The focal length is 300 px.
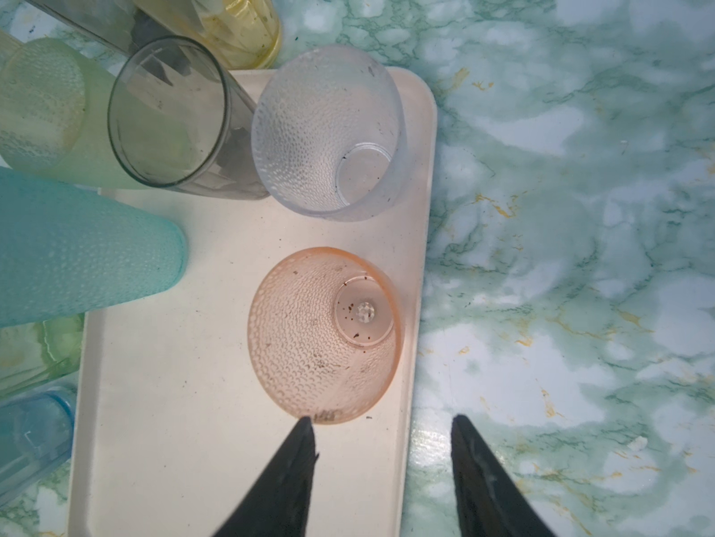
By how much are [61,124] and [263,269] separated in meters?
0.131

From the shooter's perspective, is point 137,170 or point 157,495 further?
point 157,495

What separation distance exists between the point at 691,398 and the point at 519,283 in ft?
0.372

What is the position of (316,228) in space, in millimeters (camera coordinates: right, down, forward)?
(-28, -28, 221)

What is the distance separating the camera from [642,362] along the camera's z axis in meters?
0.168

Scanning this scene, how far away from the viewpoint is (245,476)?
23.7 cm

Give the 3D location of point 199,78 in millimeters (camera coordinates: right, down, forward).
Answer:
(-93, -106, 183)

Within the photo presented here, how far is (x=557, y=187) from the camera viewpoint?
181 mm

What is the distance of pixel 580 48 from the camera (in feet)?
0.579

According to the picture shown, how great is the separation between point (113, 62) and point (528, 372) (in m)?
0.408

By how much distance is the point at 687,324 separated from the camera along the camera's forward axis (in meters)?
0.162

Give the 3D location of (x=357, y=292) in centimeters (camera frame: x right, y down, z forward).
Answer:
(0.2, 1.5, 21.1)

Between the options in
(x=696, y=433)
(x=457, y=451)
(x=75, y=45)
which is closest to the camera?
(x=457, y=451)

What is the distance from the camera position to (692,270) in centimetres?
16.1

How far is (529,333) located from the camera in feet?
0.608

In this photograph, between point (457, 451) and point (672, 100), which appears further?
point (672, 100)

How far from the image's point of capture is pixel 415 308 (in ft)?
0.647

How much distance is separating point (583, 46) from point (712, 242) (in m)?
0.136

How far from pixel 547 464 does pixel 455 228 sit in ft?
0.496

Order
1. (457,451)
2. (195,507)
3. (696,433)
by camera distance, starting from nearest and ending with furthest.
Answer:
(457,451), (696,433), (195,507)

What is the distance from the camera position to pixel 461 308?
7.74 inches

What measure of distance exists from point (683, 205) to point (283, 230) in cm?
25.7

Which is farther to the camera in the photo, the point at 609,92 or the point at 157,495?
the point at 157,495
